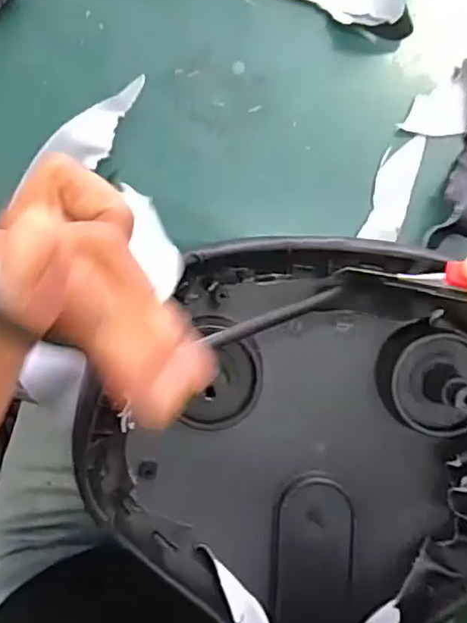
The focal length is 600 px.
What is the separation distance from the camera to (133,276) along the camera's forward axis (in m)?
0.16

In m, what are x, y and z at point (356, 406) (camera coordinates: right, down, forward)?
(0.049, 0.037, 0.253)

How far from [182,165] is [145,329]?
15.4cm

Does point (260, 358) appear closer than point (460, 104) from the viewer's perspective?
Yes

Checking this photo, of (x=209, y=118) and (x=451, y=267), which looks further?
(x=209, y=118)

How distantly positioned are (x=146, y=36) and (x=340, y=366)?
0.595ft

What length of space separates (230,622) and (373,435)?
0.09 meters

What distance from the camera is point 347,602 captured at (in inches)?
10.09

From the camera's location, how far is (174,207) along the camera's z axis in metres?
0.28

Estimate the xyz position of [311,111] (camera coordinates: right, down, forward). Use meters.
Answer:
(0.038, -0.098, 0.288)

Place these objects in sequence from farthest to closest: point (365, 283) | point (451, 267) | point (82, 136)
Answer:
1. point (82, 136)
2. point (365, 283)
3. point (451, 267)

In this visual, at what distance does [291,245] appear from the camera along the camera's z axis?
240 mm

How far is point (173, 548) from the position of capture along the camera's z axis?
0.782 ft

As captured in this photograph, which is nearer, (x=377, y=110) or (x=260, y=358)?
(x=260, y=358)

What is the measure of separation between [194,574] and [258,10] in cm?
25.2

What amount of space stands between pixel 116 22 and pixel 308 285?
161 millimetres

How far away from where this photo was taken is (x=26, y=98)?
28.0 cm

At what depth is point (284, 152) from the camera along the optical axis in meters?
0.29

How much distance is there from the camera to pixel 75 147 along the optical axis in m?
0.27

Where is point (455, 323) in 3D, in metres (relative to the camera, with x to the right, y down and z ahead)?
(0.088, 0.003, 0.249)

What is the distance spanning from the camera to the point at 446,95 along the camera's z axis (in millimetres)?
290

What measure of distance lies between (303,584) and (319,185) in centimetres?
17.2

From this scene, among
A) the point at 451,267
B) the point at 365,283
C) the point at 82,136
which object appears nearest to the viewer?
the point at 451,267
